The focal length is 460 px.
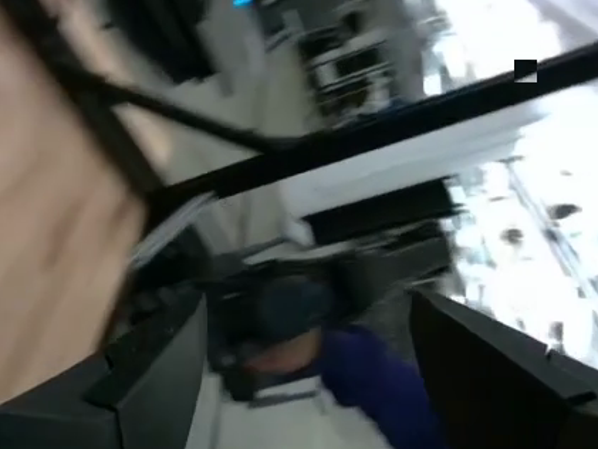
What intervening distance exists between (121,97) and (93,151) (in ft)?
0.277

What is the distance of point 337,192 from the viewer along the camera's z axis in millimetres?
4568

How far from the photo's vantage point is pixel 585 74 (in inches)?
22.11

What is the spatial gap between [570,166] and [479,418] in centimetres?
481.8

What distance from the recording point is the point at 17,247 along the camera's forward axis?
17.25 inches

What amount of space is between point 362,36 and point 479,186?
1.886 m

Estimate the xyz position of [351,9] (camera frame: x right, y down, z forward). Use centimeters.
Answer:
(50.7, -211.3, 456.8)

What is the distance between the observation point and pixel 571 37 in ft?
12.308

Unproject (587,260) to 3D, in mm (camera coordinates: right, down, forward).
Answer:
(2401, 304, 3986)

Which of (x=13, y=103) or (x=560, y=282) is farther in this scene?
(x=560, y=282)

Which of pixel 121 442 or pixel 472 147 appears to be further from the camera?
pixel 472 147

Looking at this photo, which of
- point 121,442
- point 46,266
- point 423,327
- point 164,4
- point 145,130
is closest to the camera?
point 121,442

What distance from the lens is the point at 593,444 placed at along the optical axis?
5.7 centimetres

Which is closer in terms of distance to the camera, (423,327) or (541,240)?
(423,327)

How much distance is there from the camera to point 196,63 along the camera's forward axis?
1.022 meters

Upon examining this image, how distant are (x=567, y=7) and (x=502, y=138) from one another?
3.637 ft

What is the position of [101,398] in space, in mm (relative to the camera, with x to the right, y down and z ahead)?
(-26, 23, 58)

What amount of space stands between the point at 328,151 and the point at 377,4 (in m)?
4.480

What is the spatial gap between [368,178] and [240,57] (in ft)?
11.016

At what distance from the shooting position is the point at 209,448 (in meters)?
2.181

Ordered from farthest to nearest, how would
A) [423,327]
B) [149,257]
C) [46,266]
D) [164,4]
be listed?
[164,4]
[149,257]
[46,266]
[423,327]

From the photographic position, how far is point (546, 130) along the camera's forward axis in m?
4.220

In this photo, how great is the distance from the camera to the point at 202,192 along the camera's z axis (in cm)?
67.4
